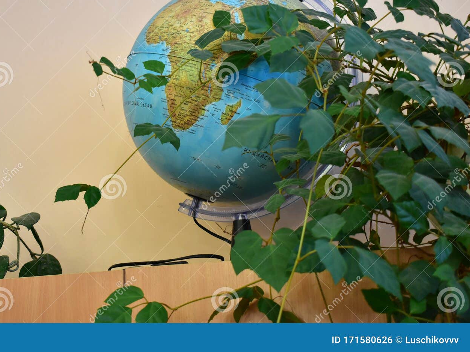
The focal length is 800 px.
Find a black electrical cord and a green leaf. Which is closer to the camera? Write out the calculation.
Black electrical cord: pixel (166, 261), depth: about 124.2 cm
Green leaf: pixel (250, 131), depth: about 81.9 cm
Depths: 81.9 < 124.2
Closer: green leaf
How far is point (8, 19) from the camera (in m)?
1.629
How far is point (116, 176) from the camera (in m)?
1.478
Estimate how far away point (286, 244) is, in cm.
84.9
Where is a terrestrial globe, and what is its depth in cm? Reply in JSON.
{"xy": [213, 100], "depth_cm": 103.0}
